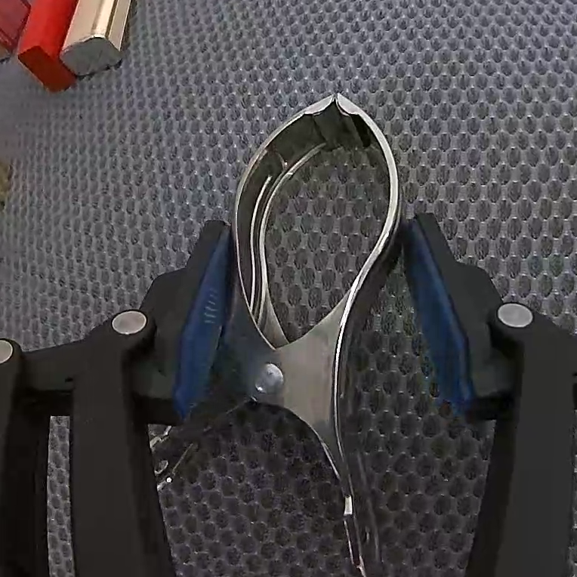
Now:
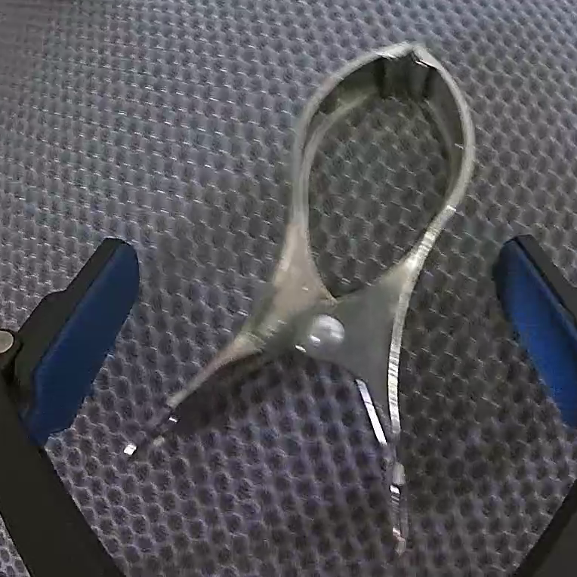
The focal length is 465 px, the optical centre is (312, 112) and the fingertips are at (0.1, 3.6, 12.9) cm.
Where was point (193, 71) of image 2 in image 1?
[164, 148]
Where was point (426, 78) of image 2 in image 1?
[357, 125]
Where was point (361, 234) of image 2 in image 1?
[313, 283]
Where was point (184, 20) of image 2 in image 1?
[156, 103]
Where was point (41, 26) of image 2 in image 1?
[41, 123]
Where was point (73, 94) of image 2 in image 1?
[70, 181]
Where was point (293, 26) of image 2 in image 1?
[249, 92]
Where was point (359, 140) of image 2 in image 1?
[308, 194]
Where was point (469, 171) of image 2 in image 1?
[396, 206]
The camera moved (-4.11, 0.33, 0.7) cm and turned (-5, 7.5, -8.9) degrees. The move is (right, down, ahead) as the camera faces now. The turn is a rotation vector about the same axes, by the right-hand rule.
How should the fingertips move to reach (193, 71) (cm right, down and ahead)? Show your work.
Same point in image 1: (164, 148)
Lens distortion: small
With the camera's turn undone = (164, 148) rotated by (5, -7.5, 8.9) degrees = (93, 79)
Parallax in x = 93 − 193 = -100 px
Pixels from centre = 93 − 312 = -219 px
Depth = (focal length × move right − pixels from centre × move ahead) / parallax = (465 × (-4.11) − (-219) × 0.7) / (-100) = (-1911.15 − (-153.3)) / (-100) = -1757.85 / (-100) = 17.6 cm
Right of the camera = (x − centre x) × depth / focal length = (193 − 312) × 17.6 / 465 = -4.5 cm
Down from the camera = (y − centre y) × depth / focal length = (71 − 112) × 17.6 / 465 = -1.6 cm
From the fingertips = (right, down, depth) − fingertips = (-4.5, -1.6, 17.6) − (0.1, 3.6, 12.9) = (-4.6, -5.2, 4.7) cm
Between the fingers? no
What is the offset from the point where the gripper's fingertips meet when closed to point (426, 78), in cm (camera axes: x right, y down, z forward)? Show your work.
Same point in image 1: (357, 125)
Lens distortion: small
With the camera's turn undone = (357, 125) rotated by (5, -7.5, 8.9) degrees = (297, 87)
Parallax in x = 297 − 426 = -129 px
Pixels from centre = 297 − 312 = -15 px
Depth = (focal length × move right − pixels from centre × move ahead) / parallax = (465 × (-4.11) − (-15) × 0.7) / (-129) = (-1911.15 − (-10.5)) / (-129) = -1900.65 / (-129) = 14.7 cm
Right of the camera = (x − centre x) × depth / focal length = (426 − 312) × 14.7 / 465 = 3.6 cm
Down from the camera = (y − centre y) × depth / focal length = (78 − 112) × 14.7 / 465 = -1.1 cm
From the fingertips = (right, down, depth) − fingertips = (3.6, -1.1, 14.7) − (0.1, 3.6, 12.9) = (3.5, -4.7, 1.8) cm
Between the fingers? no
